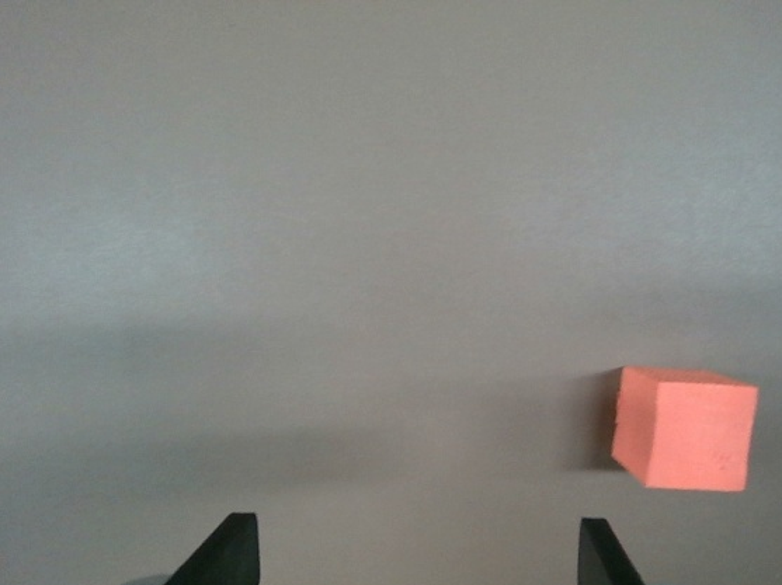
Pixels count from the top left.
The orange block lies ahead of the gripper tips, along the gripper axis, by 5.7 inches.
From the hand's current position, the orange block is to the right.
